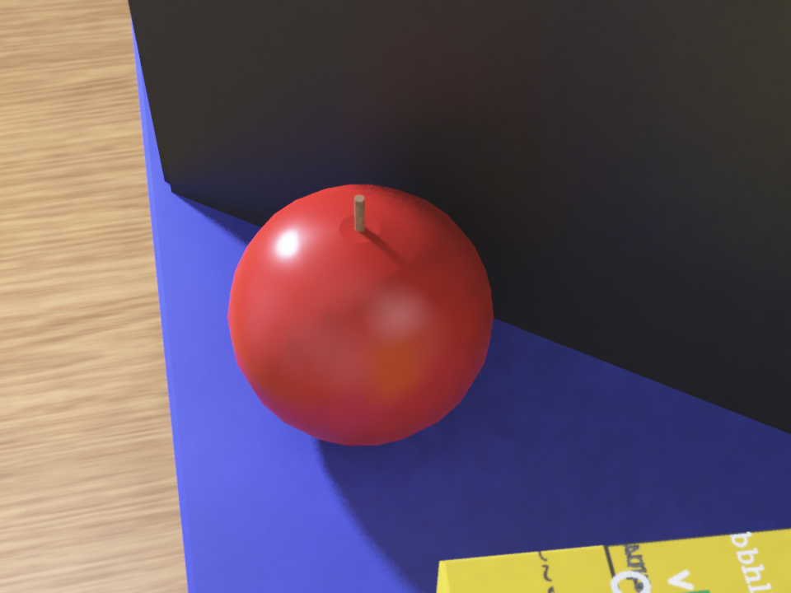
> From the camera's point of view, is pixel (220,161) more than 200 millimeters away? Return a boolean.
True
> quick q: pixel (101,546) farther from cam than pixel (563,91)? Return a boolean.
True
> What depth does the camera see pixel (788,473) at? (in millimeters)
293 millimeters
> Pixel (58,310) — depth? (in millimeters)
1282 millimeters
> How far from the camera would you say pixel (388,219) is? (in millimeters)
264 millimeters
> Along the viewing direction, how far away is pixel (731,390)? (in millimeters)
301 millimeters
